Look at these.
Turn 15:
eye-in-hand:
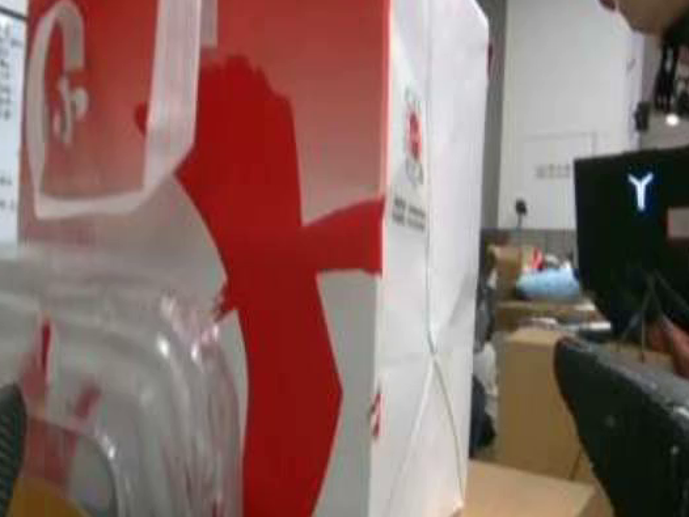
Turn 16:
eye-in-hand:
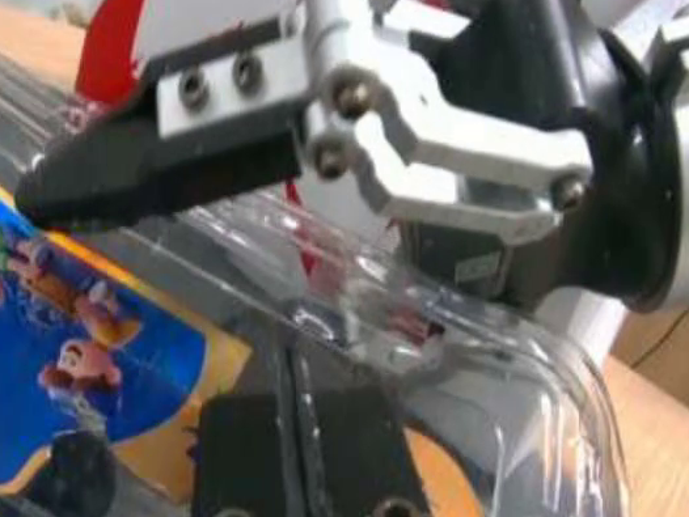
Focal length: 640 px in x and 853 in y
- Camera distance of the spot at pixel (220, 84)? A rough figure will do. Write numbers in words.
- one hundred sixteen millimetres
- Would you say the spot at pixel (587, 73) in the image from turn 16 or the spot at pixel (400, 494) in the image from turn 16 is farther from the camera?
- the spot at pixel (587, 73) in the image from turn 16
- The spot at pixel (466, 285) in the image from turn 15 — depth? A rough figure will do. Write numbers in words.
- four hundred fifty-seven millimetres
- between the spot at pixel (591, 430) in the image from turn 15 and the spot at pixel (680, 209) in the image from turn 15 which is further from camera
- the spot at pixel (680, 209) in the image from turn 15
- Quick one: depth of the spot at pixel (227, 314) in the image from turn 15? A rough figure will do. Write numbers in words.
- three hundred forty-six millimetres
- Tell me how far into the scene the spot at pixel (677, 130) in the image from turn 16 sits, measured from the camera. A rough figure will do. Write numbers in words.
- one hundred forty-three millimetres
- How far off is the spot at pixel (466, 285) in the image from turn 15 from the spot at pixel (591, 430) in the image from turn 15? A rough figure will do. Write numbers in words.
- three hundred forty millimetres
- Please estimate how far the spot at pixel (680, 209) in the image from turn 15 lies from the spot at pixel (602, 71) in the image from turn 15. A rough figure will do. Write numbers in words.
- three thousand six hundred fifty-seven millimetres
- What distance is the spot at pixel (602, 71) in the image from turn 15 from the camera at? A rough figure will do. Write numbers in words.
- five thousand millimetres
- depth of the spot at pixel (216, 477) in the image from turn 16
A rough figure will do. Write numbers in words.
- one hundred seven millimetres
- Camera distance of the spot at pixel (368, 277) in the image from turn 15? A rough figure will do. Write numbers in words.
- three hundred twenty-five millimetres
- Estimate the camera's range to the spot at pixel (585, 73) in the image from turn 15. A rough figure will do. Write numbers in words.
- five thousand twenty-eight millimetres
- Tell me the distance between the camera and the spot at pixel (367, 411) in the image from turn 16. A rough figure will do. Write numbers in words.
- one hundred twenty-five millimetres
